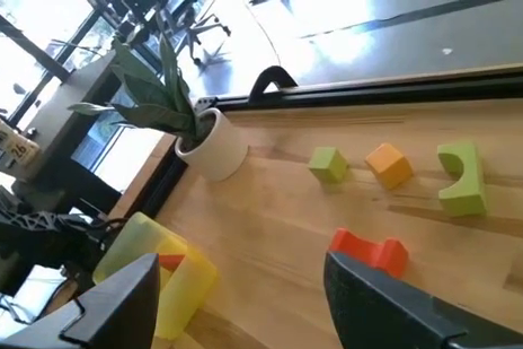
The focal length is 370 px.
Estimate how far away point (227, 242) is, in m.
0.510
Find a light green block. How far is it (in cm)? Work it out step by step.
Pixel: (328, 163)
Edges: (313, 157), (345, 173)
Apparent size = √((345 − 313)² + (173 − 157)²) = 36 px
Real size ≈ 4.2 cm
Distance from the camera = focal length × real size / apparent size = 370 × 4.2 / 36 = 43.2 cm
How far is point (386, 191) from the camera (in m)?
0.383
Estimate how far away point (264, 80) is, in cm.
61.8
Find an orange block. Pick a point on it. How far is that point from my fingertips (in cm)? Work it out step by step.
Where the fingertips would meet: pixel (245, 266), depth ≈ 10.9 cm
Orange block: pixel (388, 163), depth ≈ 36.3 cm
Forward = object depth − fingertip depth = 36.3 − 10.9 = 25.4 cm
Right of the fingertips ≈ 16.7 cm
Down from the fingertips ≈ -5.9 cm
Distance = √(forward² + right² + down²) = √(25.4² + 16.7² + (-5.9)²) = 31.0 cm
